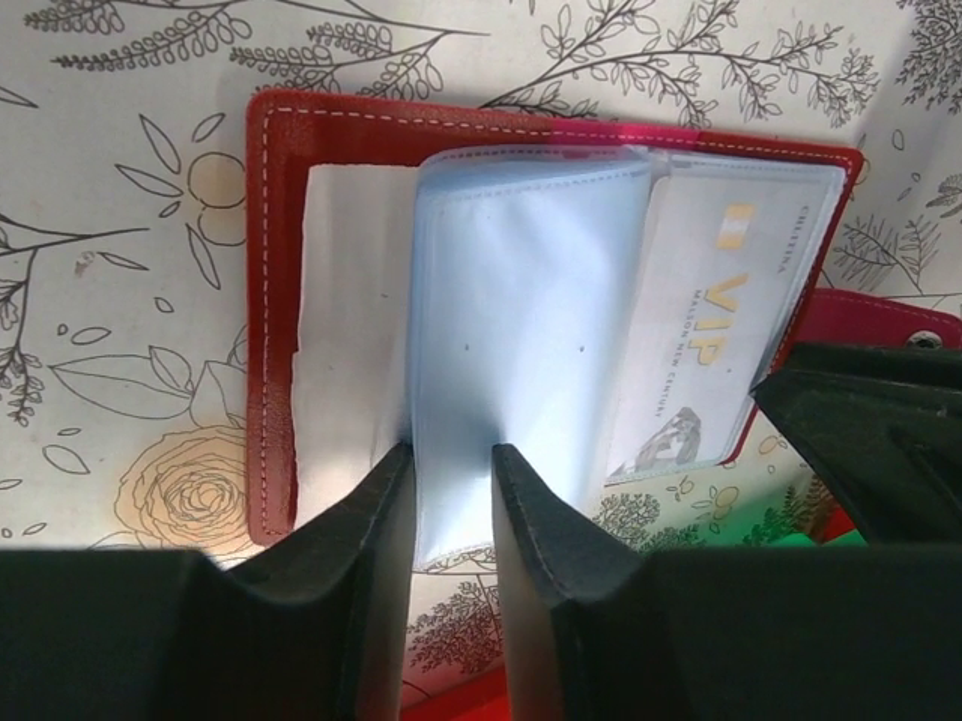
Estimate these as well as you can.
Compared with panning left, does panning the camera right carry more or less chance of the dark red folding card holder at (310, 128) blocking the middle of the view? Less
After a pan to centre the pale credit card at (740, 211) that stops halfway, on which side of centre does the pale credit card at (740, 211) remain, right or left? Right
